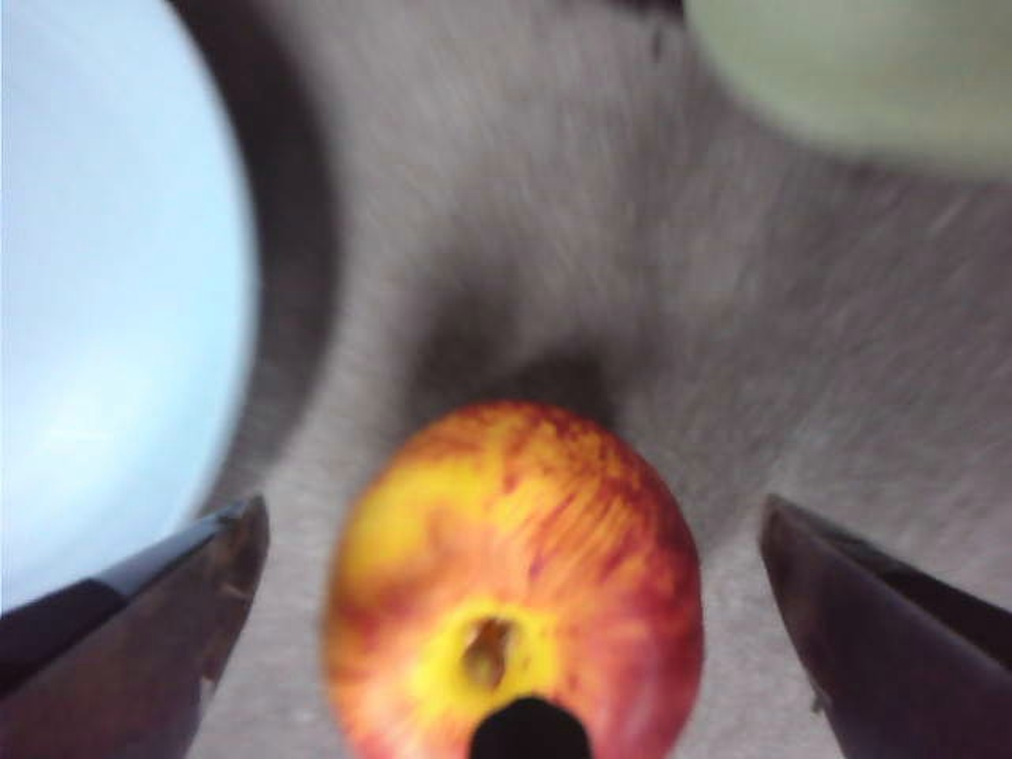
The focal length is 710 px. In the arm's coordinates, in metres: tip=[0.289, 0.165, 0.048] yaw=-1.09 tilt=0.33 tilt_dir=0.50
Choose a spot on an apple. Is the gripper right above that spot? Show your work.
Apple: at (514, 577)
Spot straight below the gripper: (518, 515)
Error right in the image ~ 0.000 m
Error up in the image ~ -0.004 m
Image right, in the arm's axes = (cos(yaw), sin(yaw)) = (cos(-1.09), sin(-1.09)) = (0.462, -0.887)
Image up, in the arm's axes = (-sin(yaw), cos(yaw)) = (0.887, 0.462)
Move = error right * image right + error up * image up = 0.000 * (0.462, -0.887) + (-0.004) * (0.887, 0.462) = (-0.004, -0.002) m
Target = tip + move = (0.289, 0.165) + (-0.004, -0.002) = (0.285, 0.163) m
Distance to move = sqrt((-0.004)**2 + (-0.002)**2) = 0.004 m
Lined up (within 0.02 m)? 0.004 < 0.02, so yes
